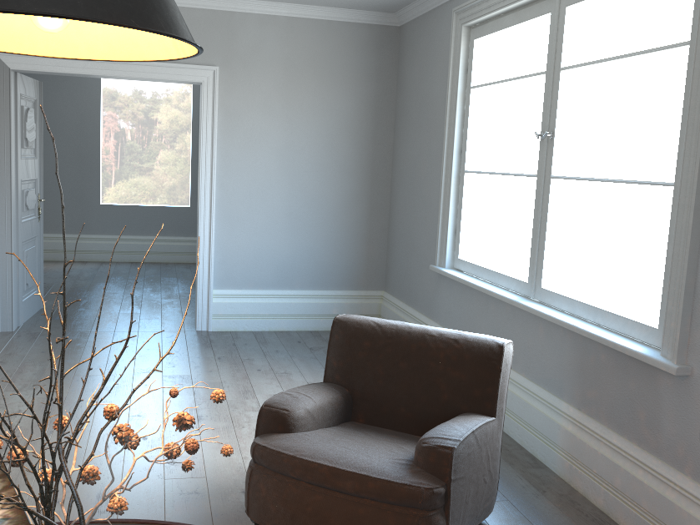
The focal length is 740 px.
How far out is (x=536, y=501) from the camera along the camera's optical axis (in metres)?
3.39

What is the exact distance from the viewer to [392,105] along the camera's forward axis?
643 centimetres

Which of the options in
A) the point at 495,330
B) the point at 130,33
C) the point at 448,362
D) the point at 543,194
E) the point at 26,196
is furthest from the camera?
the point at 26,196

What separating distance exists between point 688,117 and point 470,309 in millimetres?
2195

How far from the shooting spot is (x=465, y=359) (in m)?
3.04

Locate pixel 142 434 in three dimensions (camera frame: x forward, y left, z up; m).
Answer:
(3.90, 1.11, -0.91)

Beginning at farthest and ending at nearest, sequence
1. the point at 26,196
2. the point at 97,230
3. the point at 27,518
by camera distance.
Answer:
the point at 97,230, the point at 26,196, the point at 27,518

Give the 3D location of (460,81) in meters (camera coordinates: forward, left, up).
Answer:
(5.07, -0.75, 1.23)

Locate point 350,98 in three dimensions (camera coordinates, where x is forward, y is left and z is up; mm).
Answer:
(6326, -6, 1404)

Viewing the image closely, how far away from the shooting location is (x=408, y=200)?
607cm

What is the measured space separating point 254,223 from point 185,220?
160 inches

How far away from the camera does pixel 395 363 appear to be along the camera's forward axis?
3.16 metres

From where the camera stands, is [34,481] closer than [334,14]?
Yes

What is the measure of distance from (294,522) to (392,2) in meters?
4.42

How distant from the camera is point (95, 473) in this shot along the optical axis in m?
1.38

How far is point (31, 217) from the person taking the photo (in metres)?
6.37

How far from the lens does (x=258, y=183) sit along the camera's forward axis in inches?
245

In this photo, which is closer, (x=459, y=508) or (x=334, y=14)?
(x=459, y=508)

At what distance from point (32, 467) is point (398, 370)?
6.64 ft

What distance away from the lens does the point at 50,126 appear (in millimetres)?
9467

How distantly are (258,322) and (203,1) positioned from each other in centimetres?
268

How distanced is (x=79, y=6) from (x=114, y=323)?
5673 millimetres

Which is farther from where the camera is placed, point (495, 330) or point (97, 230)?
point (97, 230)
